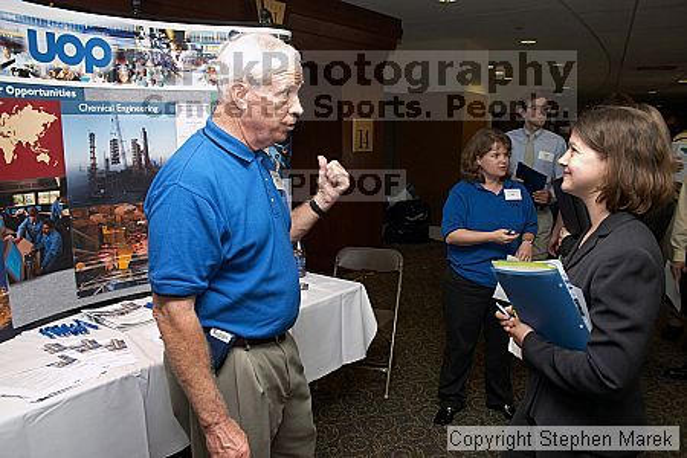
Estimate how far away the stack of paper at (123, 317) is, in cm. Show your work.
Edge pixels: (89, 319), (151, 304)
Actual span ~ 24.7 cm
Span in the image = sqrt((151 - 89)**2 + (319 - 304)**2) = 64 px
Focal length ~ 560 px
Distance = focal length * actual span / span in the image = 560 * 24.7 / 64 = 216.1 cm
